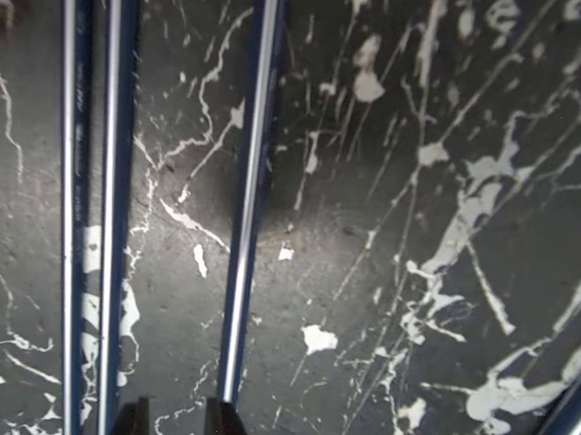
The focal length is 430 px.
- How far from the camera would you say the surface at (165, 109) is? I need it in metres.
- The camera is 0.111 metres from the surface at (165, 109).
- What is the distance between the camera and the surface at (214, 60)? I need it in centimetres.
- Estimated at 10.7 centimetres.
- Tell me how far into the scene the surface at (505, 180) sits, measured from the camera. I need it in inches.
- 4.9 inches or so.
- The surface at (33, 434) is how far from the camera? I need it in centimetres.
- Roughly 16.4 centimetres.
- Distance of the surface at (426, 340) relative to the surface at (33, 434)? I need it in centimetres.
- Looks like 15.3 centimetres.
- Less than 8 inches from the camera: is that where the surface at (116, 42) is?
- yes
